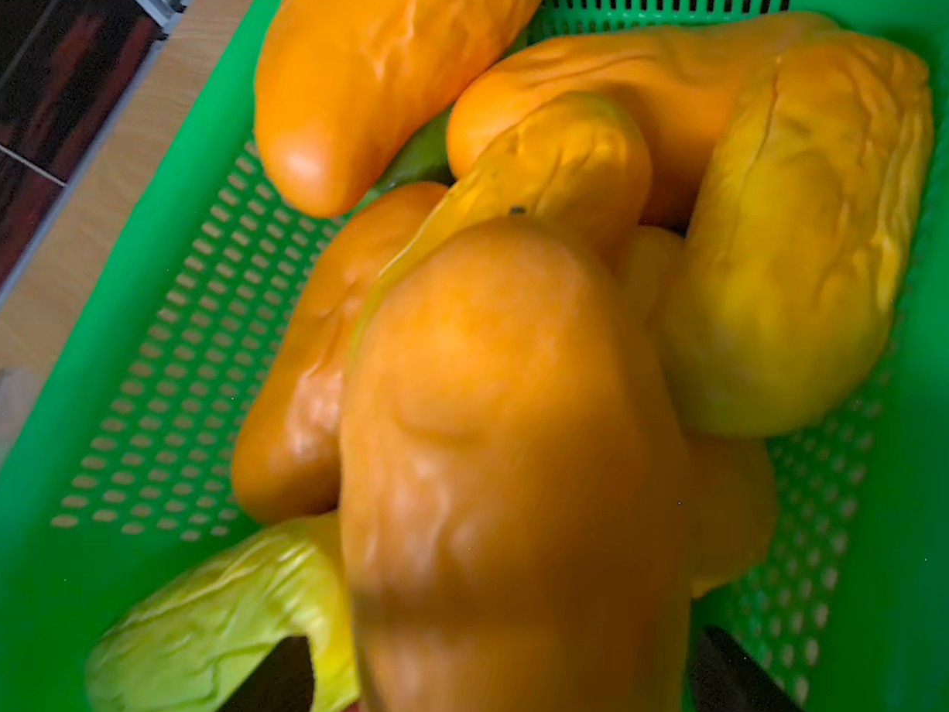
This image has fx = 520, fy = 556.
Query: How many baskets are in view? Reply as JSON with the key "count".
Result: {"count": 1}
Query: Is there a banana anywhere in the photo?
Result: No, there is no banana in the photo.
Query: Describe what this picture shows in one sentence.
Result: Several wrinkled orange, yellow and green fruits that look like mangoes lie in a green plastic basket with holes in it, with the dark tips of a gripper at the bottom edge.
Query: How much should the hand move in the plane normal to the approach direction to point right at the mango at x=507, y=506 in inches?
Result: right by 0.1 and up by 1.2
